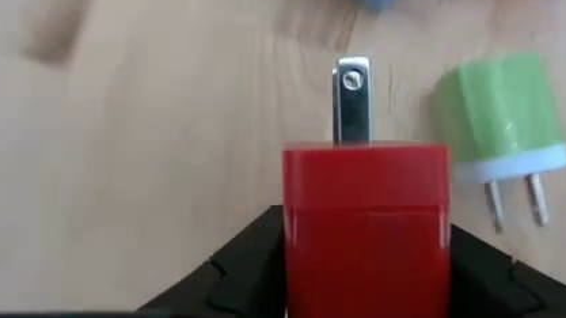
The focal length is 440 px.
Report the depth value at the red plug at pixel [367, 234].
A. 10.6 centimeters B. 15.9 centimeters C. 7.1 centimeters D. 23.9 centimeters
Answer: C
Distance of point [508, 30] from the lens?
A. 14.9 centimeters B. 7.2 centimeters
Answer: A
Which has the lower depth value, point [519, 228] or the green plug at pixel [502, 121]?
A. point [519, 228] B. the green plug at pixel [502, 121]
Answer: B
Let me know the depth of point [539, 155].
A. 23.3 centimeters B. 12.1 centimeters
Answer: B
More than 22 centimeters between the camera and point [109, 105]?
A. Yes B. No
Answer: B
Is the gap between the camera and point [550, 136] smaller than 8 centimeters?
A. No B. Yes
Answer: A
